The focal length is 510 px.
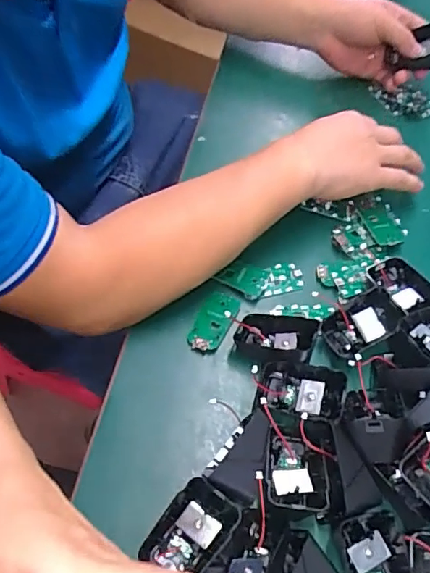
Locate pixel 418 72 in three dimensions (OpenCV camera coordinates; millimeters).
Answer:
(256, -268, 661)

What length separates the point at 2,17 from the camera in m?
0.354

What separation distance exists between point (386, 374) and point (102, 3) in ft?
1.346

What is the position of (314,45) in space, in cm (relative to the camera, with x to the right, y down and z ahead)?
(13.2, -31.7, 69.6)

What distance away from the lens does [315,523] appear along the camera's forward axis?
1.211 feet

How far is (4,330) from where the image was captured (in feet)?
1.911

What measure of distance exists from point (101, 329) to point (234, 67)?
42.4 centimetres

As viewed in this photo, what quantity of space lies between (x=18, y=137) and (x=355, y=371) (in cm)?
33.9

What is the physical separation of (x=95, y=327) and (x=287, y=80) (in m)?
0.465

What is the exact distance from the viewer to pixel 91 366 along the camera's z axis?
57.4 cm

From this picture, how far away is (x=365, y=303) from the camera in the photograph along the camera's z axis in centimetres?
46.2

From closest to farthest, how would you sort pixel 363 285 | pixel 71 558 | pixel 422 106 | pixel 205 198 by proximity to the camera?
pixel 71 558 → pixel 205 198 → pixel 363 285 → pixel 422 106

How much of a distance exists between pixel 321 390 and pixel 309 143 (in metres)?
0.242

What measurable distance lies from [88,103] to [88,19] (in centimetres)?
8.0

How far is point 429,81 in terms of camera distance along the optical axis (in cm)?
66.3

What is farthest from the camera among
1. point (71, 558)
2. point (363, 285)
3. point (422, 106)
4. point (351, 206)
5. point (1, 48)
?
point (422, 106)

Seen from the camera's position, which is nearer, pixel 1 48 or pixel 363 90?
pixel 1 48

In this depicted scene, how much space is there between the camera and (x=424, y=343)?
421 millimetres

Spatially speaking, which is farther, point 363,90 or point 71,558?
point 363,90

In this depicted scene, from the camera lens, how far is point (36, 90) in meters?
0.423

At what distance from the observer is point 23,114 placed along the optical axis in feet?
1.354

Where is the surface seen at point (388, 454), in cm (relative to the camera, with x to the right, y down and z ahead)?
(13.0, 12.6, 37.3)
